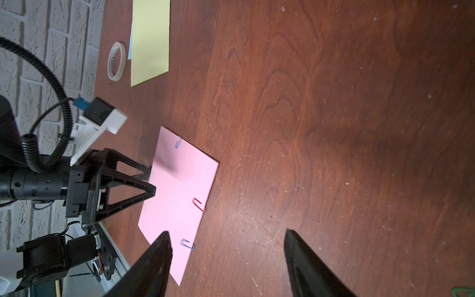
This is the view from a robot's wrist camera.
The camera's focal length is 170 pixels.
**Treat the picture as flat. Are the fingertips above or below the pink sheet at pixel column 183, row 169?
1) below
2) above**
1

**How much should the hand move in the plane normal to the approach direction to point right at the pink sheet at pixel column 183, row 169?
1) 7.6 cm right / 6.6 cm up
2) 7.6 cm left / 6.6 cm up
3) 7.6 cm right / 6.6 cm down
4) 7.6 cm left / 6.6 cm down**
4

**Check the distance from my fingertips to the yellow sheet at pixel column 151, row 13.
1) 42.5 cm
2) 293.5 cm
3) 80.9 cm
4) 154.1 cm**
1

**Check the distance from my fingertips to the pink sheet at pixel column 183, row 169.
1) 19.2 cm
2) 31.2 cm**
1

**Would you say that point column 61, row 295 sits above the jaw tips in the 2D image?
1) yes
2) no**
2

